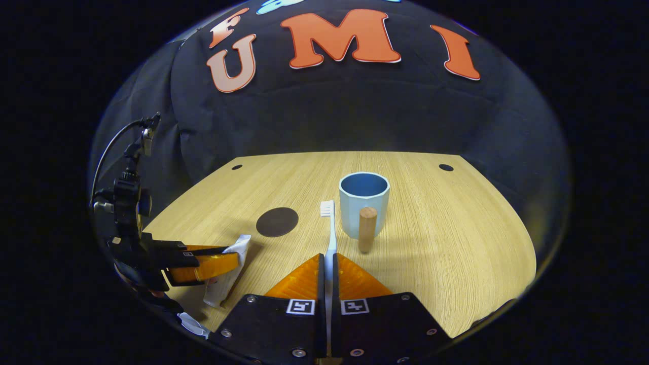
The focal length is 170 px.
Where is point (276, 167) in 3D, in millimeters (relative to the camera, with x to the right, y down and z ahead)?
(-179, -81, 569)

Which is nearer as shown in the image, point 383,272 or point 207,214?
point 383,272

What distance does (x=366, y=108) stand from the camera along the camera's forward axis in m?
0.454

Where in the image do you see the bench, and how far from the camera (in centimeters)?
(456,243), 20.0 centimeters

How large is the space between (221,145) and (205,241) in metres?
0.611

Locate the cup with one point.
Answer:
[364,203]

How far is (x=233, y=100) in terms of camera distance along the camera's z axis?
49.9cm

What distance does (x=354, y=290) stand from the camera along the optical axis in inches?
3.30

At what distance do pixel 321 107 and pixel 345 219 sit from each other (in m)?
0.434

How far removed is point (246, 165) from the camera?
2.106ft

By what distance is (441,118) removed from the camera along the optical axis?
393 millimetres

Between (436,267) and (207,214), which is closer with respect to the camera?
(436,267)

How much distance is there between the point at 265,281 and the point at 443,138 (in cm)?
68.4

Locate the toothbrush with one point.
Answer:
(332, 243)

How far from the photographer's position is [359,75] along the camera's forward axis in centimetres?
36.9

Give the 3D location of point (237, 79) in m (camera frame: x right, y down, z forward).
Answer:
(-0.343, -0.476, 0.420)

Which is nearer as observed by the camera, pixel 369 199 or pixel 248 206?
pixel 369 199

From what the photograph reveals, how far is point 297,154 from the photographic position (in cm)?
65.1

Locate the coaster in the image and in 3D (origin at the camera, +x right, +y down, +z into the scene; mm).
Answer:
(276, 222), at (-101, 82, 319)

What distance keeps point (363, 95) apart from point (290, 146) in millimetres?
372

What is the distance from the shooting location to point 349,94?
16.86 inches
